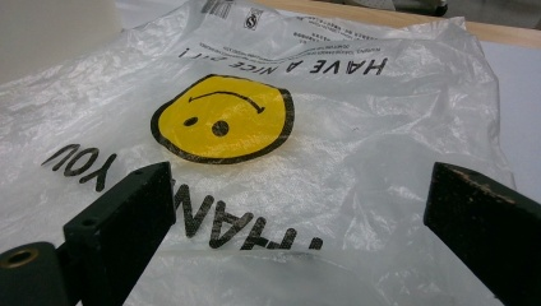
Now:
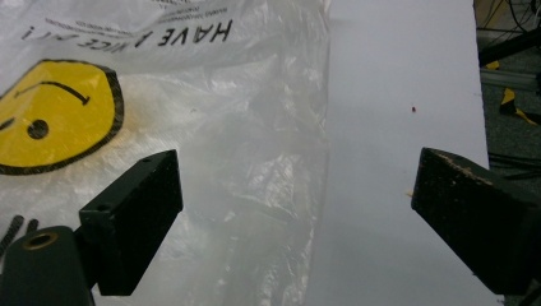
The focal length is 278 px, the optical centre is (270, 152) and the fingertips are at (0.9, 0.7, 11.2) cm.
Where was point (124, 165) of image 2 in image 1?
[293, 166]
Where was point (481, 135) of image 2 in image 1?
out of view
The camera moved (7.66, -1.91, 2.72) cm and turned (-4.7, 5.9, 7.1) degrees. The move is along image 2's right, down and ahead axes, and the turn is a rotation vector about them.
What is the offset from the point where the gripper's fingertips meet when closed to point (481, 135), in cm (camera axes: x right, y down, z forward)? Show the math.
Match in image 1: out of view, so can't triangulate
Depth ~ 18.1 cm
Right of the camera ~ 13.9 cm
Down from the camera ~ -1.1 cm
Offset = (right, down, depth) - fingertips = (13.9, -1.1, 18.1) - (0.9, 0.7, 11.2) = (13.0, -1.8, 6.9) cm
Would the fingertips close on that exact spot? no
